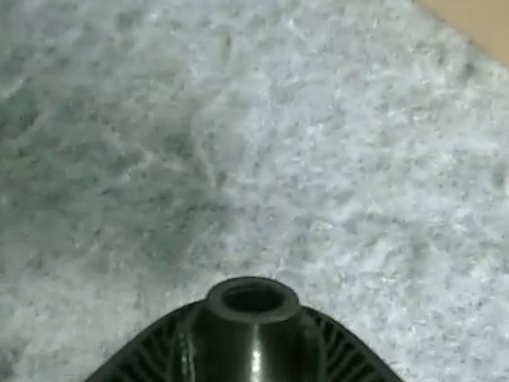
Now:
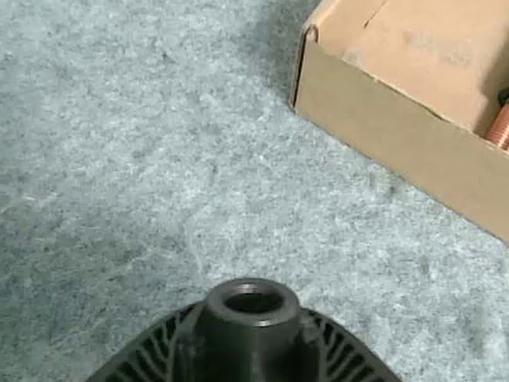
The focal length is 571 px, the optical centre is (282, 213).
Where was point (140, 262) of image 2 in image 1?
[138, 171]
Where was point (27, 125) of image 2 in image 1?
out of view
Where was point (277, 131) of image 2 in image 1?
out of view
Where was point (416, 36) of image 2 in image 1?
out of view
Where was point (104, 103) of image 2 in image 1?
out of view
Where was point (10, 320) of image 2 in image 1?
out of view
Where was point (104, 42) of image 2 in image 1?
out of view
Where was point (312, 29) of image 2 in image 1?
out of view
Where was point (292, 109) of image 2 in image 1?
out of view
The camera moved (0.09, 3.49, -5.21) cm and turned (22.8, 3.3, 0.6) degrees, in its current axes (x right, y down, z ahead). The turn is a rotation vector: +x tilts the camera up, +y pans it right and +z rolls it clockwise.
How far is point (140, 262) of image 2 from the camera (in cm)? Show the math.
Same point in image 1: (138, 171)
Lens distortion: small
Without the rotation = (138, 171) rotated by (-22.8, -3.3, -0.6) degrees = (94, 408)
Shift in y = 408 - 262 = 146 px
Pixels from centre = 408 - 213 = 195 px
Depth = (focal length * move down - pixels from centre * move ahead) / shift = (571 * 3.49 - 195 * (-5.21)) / 146 = (1992.79 - (-1015.95)) / 146 = 3008.74 / 146 = 20.6 cm
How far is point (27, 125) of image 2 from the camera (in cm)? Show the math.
Same point in image 1: out of view, so can't triangulate
Depth: about 22.2 cm
